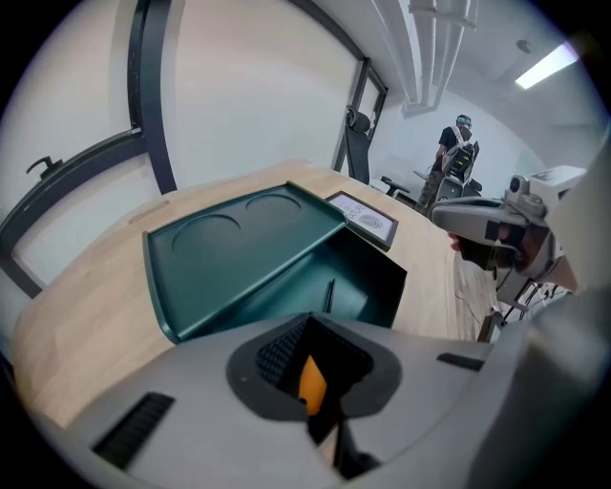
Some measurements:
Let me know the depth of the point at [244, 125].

23.7 inches.

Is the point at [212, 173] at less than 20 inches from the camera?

No.

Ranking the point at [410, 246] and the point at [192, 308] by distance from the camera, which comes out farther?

The point at [410, 246].

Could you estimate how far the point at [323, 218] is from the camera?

8.1 inches.

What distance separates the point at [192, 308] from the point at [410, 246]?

16.5 inches.

